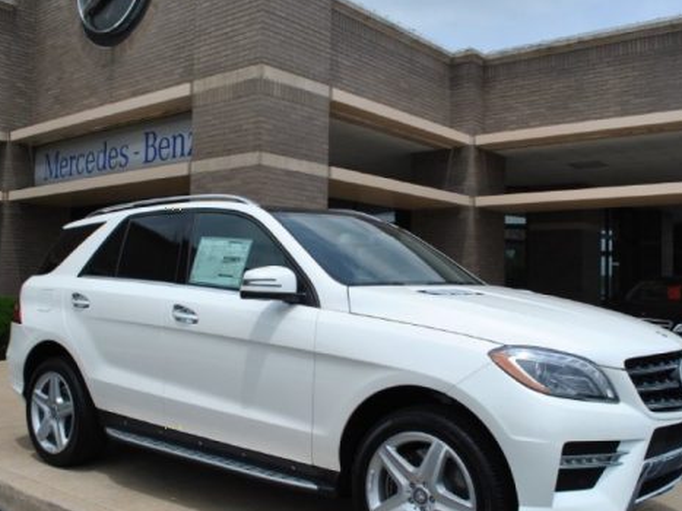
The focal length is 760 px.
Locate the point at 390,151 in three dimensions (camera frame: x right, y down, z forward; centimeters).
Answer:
(97, -205, 1494)

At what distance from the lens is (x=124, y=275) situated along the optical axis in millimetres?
5196

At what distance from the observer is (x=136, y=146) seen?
12.5 m

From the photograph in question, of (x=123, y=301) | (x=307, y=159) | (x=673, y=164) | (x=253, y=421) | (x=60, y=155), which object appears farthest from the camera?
(x=673, y=164)

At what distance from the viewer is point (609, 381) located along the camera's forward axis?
340 cm

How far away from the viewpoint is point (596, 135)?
1311cm

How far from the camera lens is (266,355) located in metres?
4.08

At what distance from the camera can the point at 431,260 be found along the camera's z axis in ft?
16.0

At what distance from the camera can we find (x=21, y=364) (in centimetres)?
572

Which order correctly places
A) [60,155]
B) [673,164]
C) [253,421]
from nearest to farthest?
[253,421]
[60,155]
[673,164]

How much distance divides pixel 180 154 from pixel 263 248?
7.56 meters

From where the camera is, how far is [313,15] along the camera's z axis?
11.0 m

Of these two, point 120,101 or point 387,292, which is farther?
point 120,101

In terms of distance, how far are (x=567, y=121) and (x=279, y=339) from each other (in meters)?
10.7

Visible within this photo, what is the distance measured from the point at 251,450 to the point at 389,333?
3.53ft

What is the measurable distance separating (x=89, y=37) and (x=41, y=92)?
1905 mm

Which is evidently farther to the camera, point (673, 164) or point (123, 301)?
point (673, 164)

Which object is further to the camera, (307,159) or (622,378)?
(307,159)

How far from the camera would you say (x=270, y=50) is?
10248 mm

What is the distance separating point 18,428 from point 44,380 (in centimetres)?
147

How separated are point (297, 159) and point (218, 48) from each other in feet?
6.39

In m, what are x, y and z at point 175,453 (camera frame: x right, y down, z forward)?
(-0.97, 1.17, 4.47)

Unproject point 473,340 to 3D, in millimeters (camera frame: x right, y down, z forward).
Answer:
(603, 388, 3451)
